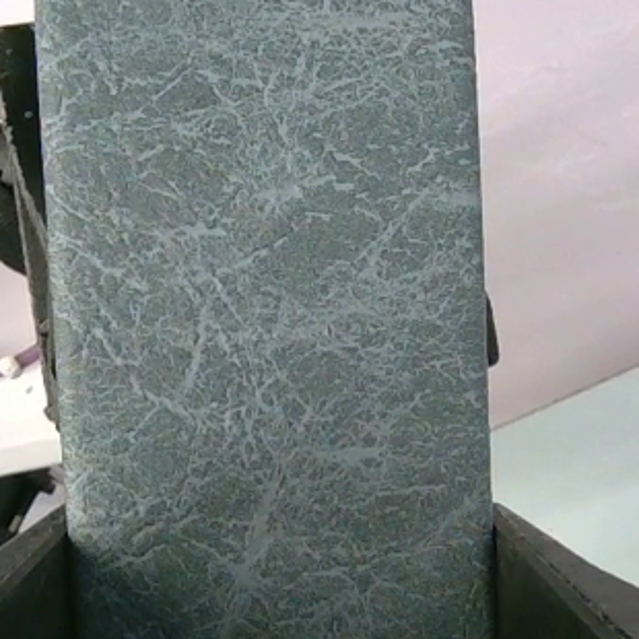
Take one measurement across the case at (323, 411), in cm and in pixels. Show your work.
Actual span ≈ 6.7 cm
Edges: (60, 423), (486, 405)
Span in the image = √((486 − 60)² + (423 − 405)²) = 426 px
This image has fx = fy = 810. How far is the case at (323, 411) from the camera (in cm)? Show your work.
Distance = focal length × actual span / span in the image = 810 × 6.7 / 426 = 12.7 cm
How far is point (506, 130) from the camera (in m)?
0.67
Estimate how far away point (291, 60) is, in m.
0.12
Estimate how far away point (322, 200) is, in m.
0.13
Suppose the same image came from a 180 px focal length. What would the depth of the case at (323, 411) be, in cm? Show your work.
Distance = focal length × actual span / span in the image = 180 × 6.7 / 426 = 2.8 cm
